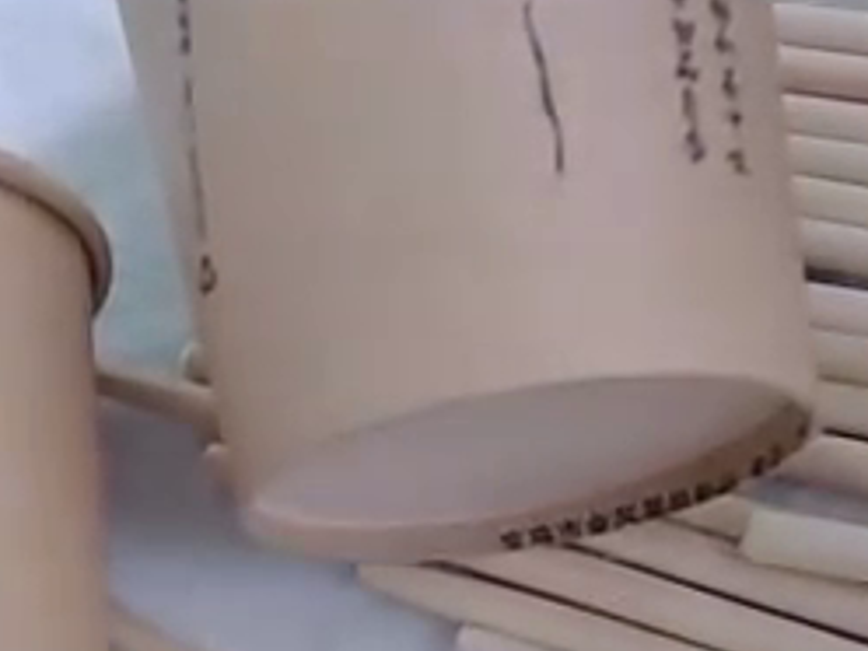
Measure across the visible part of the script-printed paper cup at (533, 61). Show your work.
Actual span ~ 5.2 cm
Opposite edges: (146, 97), (770, 40)
Span in pixels = sqrt((770 - 146)**2 + (97 - 40)**2) = 627 px
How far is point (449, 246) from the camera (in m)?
0.12
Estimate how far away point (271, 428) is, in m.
0.13
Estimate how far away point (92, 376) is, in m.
0.16
